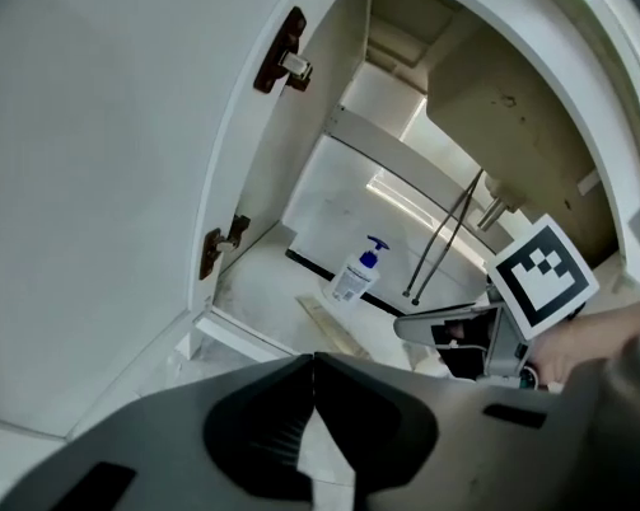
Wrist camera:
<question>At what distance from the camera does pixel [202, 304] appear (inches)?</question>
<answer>9 in</answer>
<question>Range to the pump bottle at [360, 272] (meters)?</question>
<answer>0.37 m</answer>
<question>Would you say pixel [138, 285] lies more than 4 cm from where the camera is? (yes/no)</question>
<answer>yes</answer>
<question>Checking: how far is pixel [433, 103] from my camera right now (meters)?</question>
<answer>0.31 m</answer>
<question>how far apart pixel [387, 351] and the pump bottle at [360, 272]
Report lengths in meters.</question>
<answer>0.19 m</answer>
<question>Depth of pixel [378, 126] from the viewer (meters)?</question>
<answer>0.47 m</answer>
